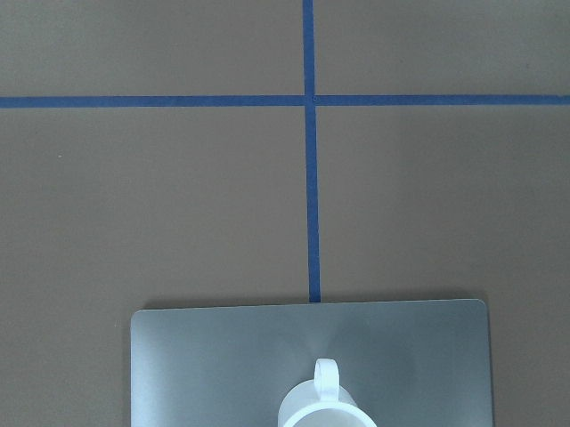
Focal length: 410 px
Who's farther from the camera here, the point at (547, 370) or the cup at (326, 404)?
The point at (547, 370).
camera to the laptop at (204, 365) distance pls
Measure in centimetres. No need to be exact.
It's roughly 34cm from the lens.
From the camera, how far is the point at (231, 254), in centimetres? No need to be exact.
About 36cm.
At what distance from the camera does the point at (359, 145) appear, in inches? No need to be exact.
Approximately 15in.
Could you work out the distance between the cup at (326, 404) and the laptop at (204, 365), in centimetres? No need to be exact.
It's about 11cm.
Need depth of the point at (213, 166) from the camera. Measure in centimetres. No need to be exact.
I'd say 37cm.
